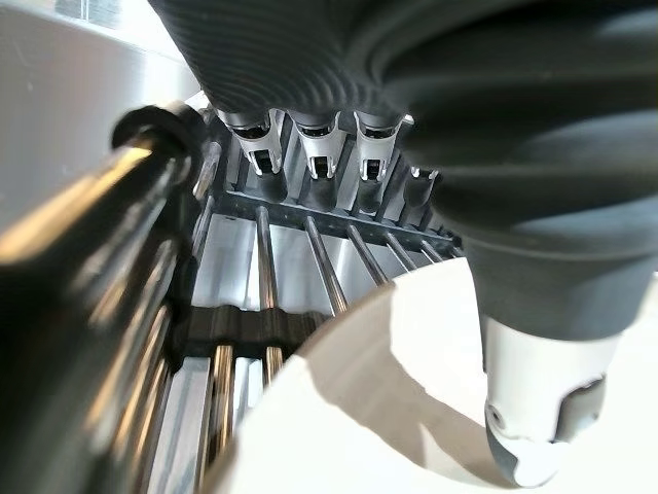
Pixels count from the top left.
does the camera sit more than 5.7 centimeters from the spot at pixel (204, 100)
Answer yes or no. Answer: Yes
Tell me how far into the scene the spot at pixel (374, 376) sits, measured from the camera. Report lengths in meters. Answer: 0.12
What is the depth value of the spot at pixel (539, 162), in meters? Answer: 0.05
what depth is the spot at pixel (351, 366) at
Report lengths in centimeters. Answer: 11
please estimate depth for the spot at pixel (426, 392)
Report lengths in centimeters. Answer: 12
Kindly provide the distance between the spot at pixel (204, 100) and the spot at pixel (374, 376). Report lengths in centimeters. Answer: 12
